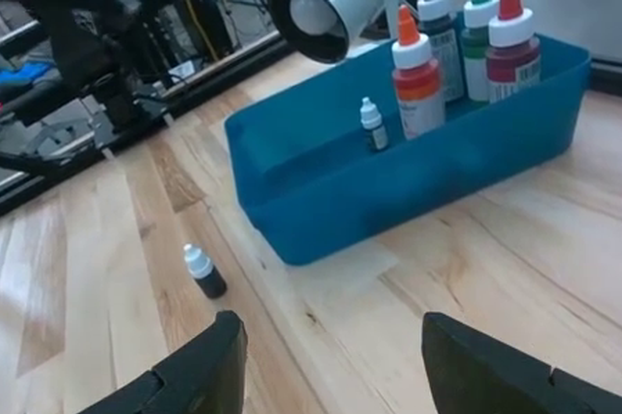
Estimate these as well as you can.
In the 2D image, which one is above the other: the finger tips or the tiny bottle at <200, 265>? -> the tiny bottle at <200, 265>
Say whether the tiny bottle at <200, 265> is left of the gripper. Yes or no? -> yes
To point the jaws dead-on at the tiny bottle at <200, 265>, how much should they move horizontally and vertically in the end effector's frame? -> left 80 mm / down 73 mm
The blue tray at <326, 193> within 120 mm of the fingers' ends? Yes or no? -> no
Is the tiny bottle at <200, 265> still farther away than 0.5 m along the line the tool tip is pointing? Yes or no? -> no
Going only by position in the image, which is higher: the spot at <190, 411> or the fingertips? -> the fingertips
